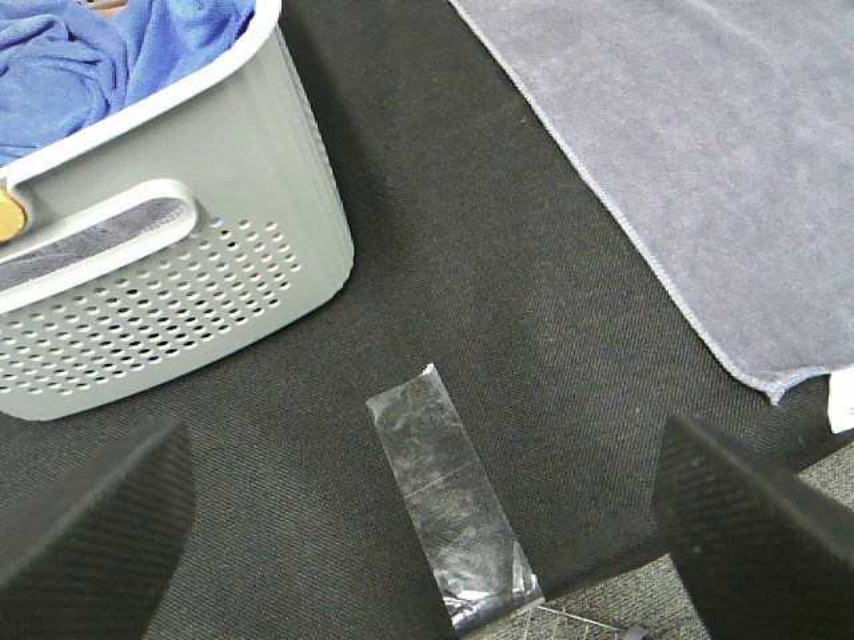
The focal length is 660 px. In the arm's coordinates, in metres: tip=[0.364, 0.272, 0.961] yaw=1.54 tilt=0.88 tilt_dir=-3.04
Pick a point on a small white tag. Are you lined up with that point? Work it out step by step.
Small white tag: pixel (841, 403)
Where the gripper would land if it went straight down: (482, 584)
Offset right in the image ≈ 0.187 m
Offset up in the image ≈ 0.085 m
Image right, in the arm's axes = (cos(yaw), sin(yaw)) = (cos(1.54), sin(1.54)) = (0.031, 1.000)
Image up, in the arm's axes = (-sin(yaw), cos(yaw)) = (-1.000, 0.031)
Move = offset right × image right + offset up × image up = 0.187 × (0.031, 1.000) + 0.085 × (-1.000, 0.031) = (-0.079, 0.190) m
Goal = tip + move = (0.364, 0.272) + (-0.079, 0.190) = (0.285, 0.462) m
Length of the move = √((-0.079)² + 0.190²) = 0.206 m
Lined up (within 0.02 m)? 0.206 ≥ 0.02, so no
